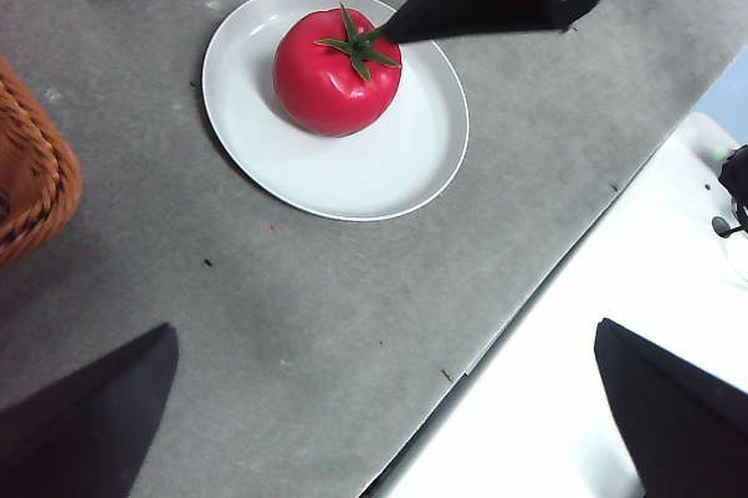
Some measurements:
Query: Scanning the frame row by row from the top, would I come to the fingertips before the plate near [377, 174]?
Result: No.
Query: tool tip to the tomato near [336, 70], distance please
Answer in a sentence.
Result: From the fingertips, the distance to the tomato near [336, 70] comes to 241 mm.
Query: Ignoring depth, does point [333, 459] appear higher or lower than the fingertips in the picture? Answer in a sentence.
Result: In the picture, point [333, 459] appears lower than the fingertips.
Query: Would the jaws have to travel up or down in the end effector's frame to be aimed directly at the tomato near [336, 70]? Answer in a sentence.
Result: For pointing at the tomato near [336, 70], the required vertical shift in the tool frame is up.
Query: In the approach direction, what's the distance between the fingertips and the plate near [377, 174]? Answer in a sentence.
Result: The forward distance from the fingertips along the gripper's axis to the plate near [377, 174] is 265 mm.
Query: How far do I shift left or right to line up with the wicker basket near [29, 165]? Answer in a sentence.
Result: Taken left-right from the claw, the wicker basket near [29, 165] is located 168 mm left.
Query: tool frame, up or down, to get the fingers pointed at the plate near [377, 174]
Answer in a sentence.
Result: In the gripper frame, pointing straight at the plate near [377, 174] requires the gripper to move down.
